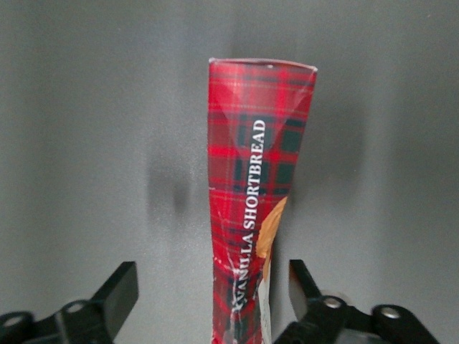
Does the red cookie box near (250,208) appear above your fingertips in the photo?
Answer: yes
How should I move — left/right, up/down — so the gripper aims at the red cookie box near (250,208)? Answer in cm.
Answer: right by 1.9 centimetres and up by 5.0 centimetres
